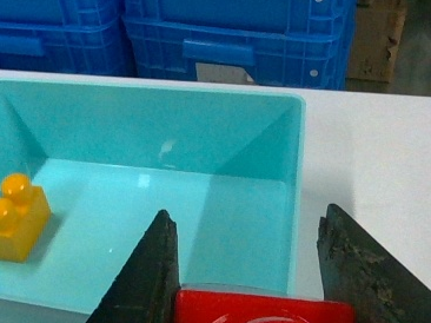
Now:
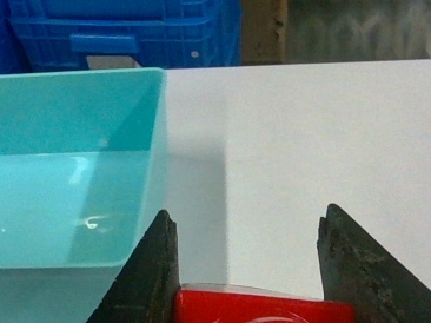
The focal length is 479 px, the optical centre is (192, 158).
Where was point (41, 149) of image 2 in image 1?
[152, 162]
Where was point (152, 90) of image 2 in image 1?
[286, 116]
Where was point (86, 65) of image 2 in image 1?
[194, 72]
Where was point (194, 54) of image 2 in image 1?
[313, 73]
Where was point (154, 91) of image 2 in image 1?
[290, 118]
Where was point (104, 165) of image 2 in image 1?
[219, 190]
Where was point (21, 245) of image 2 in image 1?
hidden
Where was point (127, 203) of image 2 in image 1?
[244, 237]
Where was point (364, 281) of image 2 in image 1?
on the gripper
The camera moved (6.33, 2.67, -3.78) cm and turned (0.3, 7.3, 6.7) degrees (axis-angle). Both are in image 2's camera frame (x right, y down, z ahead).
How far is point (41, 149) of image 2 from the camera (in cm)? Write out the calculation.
Match in image 1: (152, 162)
Lens distortion: small
Without the rotation = (152, 162) rotated by (-0.3, -7.3, -6.7) degrees = (91, 173)
Parallax in x = 91 - 41 = 50 px
Pixels from centre = 91 - 192 = -101 px
Depth = (focal length * move right - pixels from centre * move ahead) / parallax = (479 * 6.33 - (-101) * (-3.78)) / 50 = (3032.07 - 381.78) / 50 = 2650.29 / 50 = 53.0 cm
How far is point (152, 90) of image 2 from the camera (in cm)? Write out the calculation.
Match in image 1: (286, 116)
Lens distortion: small
Without the rotation = (286, 116) rotated by (-0.3, -7.3, -6.7) degrees = (219, 112)
Parallax in x = 219 - 152 = 67 px
Pixels from centre = 219 - 192 = 27 px
Depth = (focal length * move right - pixels from centre * move ahead) / parallax = (479 * 6.33 - 27 * (-3.78)) / 67 = (3032.07 - (-102.06)) / 67 = 3134.13 / 67 = 46.8 cm
